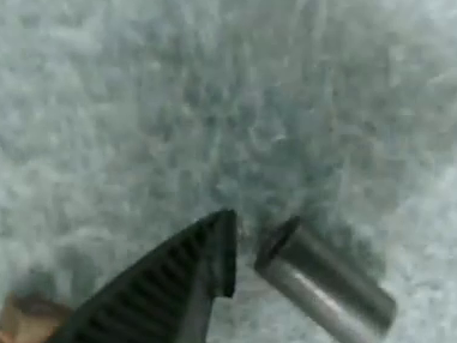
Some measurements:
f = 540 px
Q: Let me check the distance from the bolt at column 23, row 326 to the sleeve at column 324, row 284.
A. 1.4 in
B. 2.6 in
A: B
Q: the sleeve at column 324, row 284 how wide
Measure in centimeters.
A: 1.7 cm.
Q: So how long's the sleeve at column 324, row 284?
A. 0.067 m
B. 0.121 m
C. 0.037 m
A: C
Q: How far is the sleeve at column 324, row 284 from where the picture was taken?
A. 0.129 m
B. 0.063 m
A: A
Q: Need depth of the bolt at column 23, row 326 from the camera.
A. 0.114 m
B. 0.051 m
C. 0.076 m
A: A
